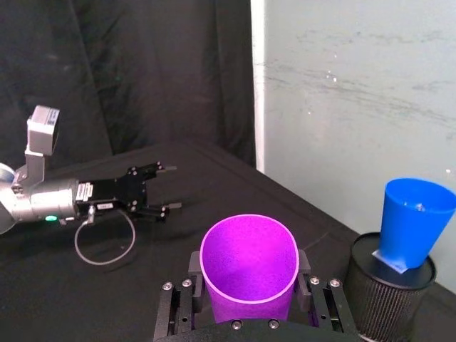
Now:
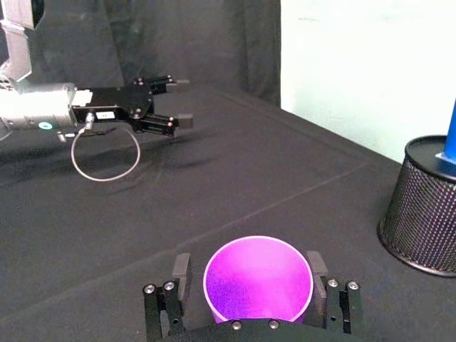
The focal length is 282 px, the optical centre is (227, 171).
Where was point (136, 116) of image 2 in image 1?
[133, 209]
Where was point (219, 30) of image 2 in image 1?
[198, 91]
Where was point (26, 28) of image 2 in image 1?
[45, 154]
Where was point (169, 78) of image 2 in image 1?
[159, 165]
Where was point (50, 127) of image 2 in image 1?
[55, 218]
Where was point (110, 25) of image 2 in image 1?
[97, 93]
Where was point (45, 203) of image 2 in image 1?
[48, 284]
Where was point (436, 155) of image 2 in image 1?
[373, 253]
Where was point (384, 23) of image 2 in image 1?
[340, 94]
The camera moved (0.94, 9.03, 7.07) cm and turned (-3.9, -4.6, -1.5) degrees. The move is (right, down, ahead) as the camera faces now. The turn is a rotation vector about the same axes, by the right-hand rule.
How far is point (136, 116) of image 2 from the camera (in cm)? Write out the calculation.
Match in image 1: (133, 209)
Lens distortion: small
With the camera's turn undone = (133, 209) rotated by (3.9, 4.6, 1.5) degrees = (157, 187)
Disparity in y = 187 − 116 = 71 px
Pixels from centre = 187 − 171 = 16 px
Depth = (focal length × move down − pixels from centre × move ahead) ÷ disparity = (282 × 9.03 − 16 × 7.07) ÷ 71 = (2546.46 − 113.12) ÷ 71 = 2433.34 ÷ 71 = 34.3 cm
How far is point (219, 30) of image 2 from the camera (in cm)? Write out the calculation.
Match in image 1: (198, 91)
Lens distortion: small
With the camera's turn undone = (198, 91) rotated by (3.9, 4.6, 1.5) degrees = (223, 70)
Disparity in y = 70 − 30 = 40 px
Pixels from centre = 70 − 171 = -101 px
Depth = (focal length × move down − pixels from centre × move ahead) ÷ disparity = (282 × 9.03 − (-101) × 7.07) ÷ 40 = (2546.46 − (-714.07)) ÷ 40 = 3260.53 ÷ 40 = 81.5 cm
